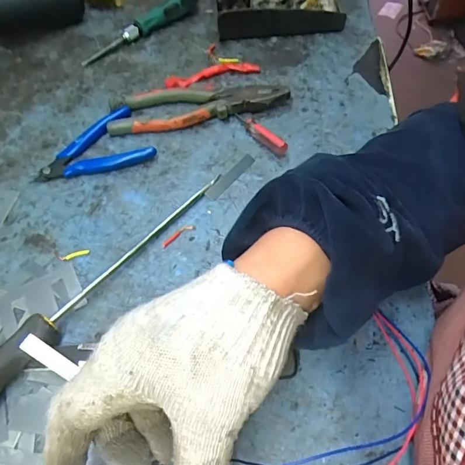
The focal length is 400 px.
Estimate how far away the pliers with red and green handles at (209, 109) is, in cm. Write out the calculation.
Edges: (109, 123), (278, 103)
Physical size: about 18.5 cm
Size in pixels = sqrt((278 - 109)^2 + (123 - 103)^2) = 170 px
Distance from the camera = focal length * physical size / size in pixels = 400 * 18.5 / 170 = 43.5 cm
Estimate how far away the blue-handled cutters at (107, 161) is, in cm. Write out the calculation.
Edges: (35, 180), (156, 151)
Physical size: about 12.9 cm
Size in pixels = sqrt((156 - 35)^2 + (180 - 151)^2) = 124 px
Distance from the camera = focal length * physical size / size in pixels = 400 * 12.9 / 124 = 41.6 cm
